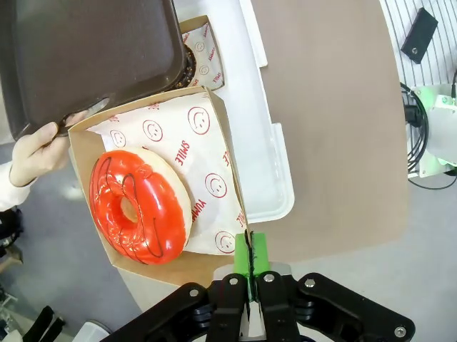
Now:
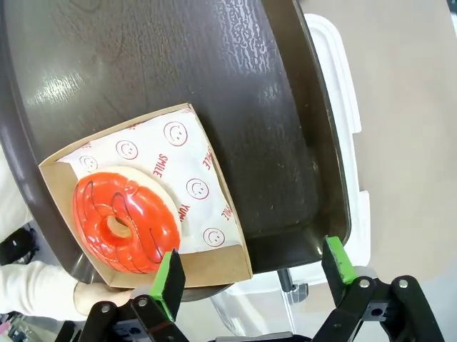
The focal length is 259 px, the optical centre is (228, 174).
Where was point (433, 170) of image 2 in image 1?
[357, 111]
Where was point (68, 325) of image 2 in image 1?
[46, 311]
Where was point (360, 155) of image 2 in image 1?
[273, 90]
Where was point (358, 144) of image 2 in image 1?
[270, 80]
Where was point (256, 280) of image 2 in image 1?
hidden
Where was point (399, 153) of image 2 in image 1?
[315, 90]
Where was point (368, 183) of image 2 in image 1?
[285, 118]
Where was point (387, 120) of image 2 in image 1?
[298, 58]
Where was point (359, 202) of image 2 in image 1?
[273, 133]
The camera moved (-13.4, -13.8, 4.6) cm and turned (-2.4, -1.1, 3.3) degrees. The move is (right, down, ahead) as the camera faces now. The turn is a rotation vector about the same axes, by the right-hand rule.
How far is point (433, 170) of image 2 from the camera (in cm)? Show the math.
In image 1: (357, 111)
Lens distortion: too large to triangulate
Estimated depth ≈ 36.2 cm
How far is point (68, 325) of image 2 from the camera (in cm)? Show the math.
In image 1: (46, 311)
Lens distortion: too large to triangulate
Estimated depth ≈ 245.7 cm
